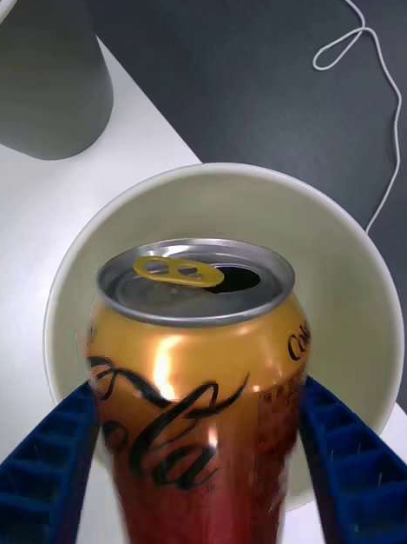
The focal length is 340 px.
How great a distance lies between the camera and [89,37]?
32.0 cm

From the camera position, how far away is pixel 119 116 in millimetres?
434

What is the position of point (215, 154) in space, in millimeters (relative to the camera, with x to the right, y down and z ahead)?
(39, -384, 1118)

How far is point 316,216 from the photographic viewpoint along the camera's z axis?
210 mm

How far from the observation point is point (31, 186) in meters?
0.437

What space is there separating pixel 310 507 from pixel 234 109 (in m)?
1.075

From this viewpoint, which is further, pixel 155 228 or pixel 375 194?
pixel 375 194

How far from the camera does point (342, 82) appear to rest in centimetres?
111.3

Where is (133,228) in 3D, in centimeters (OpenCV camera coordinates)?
(-5.0, -3.0, 24.1)

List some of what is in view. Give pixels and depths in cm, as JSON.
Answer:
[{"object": "green bin", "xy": [341, 257], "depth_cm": 22.1}]

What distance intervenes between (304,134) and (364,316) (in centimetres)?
104.1

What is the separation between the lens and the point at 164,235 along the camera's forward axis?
28.8cm

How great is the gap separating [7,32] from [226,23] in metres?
1.116

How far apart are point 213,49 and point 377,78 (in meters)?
0.541

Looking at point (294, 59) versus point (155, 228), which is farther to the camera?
point (294, 59)

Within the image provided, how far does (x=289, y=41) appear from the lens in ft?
3.654

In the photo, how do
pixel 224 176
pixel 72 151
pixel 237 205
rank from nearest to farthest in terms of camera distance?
pixel 224 176
pixel 237 205
pixel 72 151

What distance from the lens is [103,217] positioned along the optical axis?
197 mm
